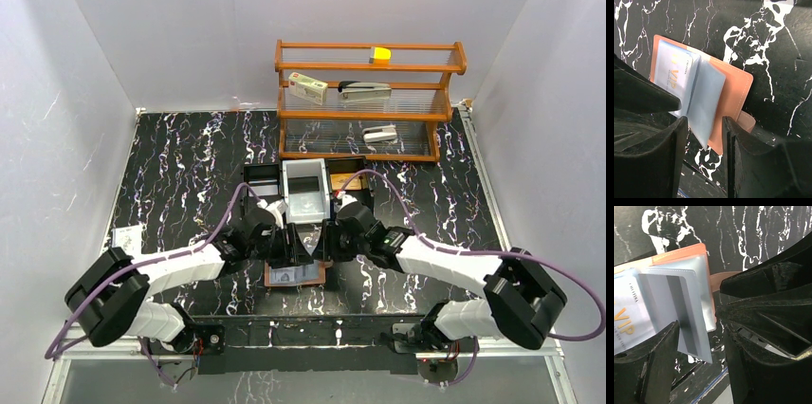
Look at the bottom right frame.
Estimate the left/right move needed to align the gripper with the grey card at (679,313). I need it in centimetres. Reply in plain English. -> Centering the tool tip on the grey card at (679,313) calls for a sideways translation of 1.9 cm left.
